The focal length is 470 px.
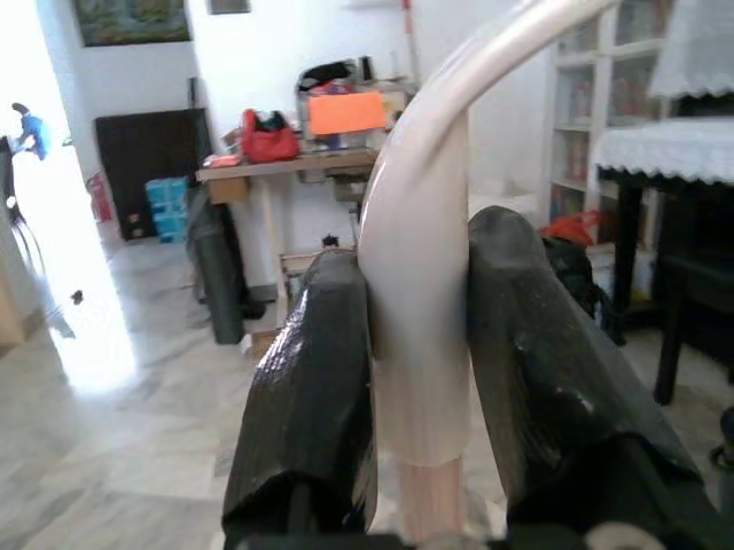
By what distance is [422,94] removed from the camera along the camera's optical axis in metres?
0.071

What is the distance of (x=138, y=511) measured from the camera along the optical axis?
111.3 centimetres

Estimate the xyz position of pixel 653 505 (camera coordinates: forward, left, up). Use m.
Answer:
(0.066, -0.041, -0.034)

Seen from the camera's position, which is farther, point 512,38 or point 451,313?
point 451,313

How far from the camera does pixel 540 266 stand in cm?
8.1

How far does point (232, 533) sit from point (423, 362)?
0.142 feet

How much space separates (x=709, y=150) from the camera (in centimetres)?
116.6

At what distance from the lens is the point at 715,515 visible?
0.227 feet

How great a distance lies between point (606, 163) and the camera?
1481 mm

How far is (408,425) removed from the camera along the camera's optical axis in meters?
0.100

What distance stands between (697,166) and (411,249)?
1424 millimetres

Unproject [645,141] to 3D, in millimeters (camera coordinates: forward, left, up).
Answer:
(1336, -805, 363)

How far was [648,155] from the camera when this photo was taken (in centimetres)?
133.2

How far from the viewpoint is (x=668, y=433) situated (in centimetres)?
7.4

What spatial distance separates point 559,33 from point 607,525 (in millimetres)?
73

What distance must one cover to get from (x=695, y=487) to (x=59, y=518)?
1.435 meters

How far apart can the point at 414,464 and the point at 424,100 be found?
80 mm

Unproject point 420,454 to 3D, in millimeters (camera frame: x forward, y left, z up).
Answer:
(104, -12, -42)

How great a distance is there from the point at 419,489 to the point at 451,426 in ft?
0.078
